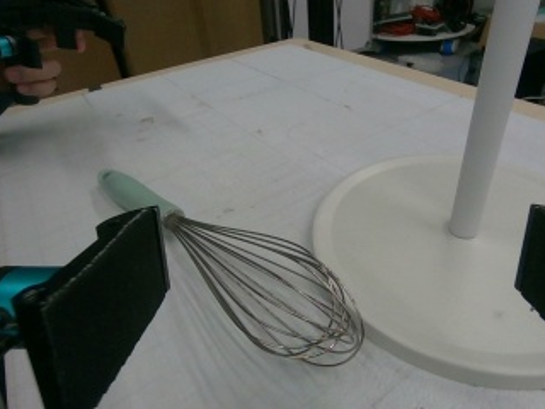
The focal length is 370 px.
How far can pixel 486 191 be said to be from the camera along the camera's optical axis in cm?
21.8

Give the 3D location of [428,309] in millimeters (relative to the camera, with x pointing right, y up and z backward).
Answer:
(86, -58, -198)

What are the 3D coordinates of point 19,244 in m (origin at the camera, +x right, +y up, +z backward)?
(-0.199, -0.032, -0.307)

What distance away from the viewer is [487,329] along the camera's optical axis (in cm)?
18.3

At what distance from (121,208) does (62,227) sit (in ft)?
0.161

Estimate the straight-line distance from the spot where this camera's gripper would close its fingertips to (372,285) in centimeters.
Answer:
12.1

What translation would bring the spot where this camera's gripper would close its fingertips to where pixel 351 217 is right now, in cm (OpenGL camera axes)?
(4.1, -0.3, -15.7)

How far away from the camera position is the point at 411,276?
0.714 ft

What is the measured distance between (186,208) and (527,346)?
25.6 centimetres

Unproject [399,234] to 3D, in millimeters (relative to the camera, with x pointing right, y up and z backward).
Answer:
(88, -20, -248)

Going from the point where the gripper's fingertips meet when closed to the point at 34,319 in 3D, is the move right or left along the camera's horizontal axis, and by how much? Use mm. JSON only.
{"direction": "left", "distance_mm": 52}

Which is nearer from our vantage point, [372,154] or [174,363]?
[174,363]

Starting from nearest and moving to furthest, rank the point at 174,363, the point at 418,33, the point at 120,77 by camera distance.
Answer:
the point at 174,363 → the point at 120,77 → the point at 418,33

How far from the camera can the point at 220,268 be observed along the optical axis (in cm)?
25.9

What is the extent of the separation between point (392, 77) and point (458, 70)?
2224 millimetres

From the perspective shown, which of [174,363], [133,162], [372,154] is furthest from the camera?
[133,162]

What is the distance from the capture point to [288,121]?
43.9 centimetres

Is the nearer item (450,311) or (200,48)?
(450,311)

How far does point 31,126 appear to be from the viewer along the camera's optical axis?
0.504 m

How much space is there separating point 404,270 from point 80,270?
0.196 m

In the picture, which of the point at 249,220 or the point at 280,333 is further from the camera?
the point at 249,220

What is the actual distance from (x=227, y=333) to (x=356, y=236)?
106 mm

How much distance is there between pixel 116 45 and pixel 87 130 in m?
0.131

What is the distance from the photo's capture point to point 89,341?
0.066 metres

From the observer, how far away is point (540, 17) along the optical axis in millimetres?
2163

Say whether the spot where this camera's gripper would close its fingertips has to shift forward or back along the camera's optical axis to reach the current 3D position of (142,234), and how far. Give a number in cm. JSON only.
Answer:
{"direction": "back", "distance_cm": 2.5}

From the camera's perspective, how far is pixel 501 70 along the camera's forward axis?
7.00 inches
